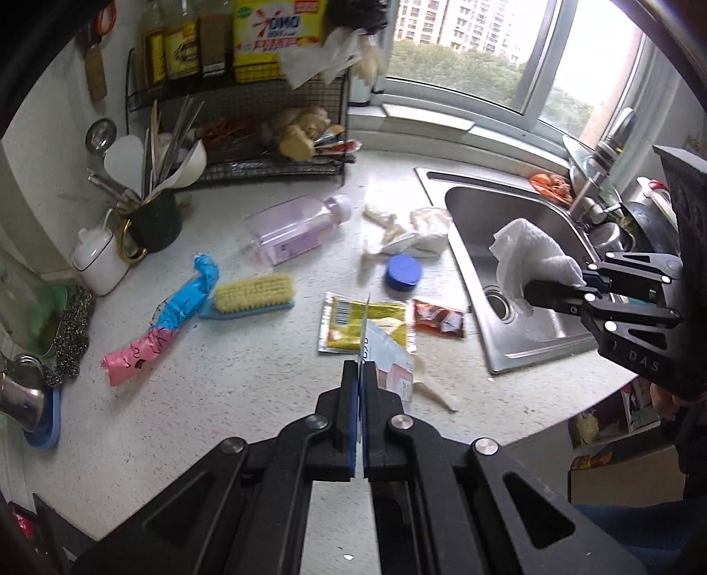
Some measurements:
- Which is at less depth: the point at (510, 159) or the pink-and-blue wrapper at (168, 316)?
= pink-and-blue wrapper at (168, 316)
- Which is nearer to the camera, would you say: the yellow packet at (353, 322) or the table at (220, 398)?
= table
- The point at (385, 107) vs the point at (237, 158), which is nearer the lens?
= point at (237, 158)
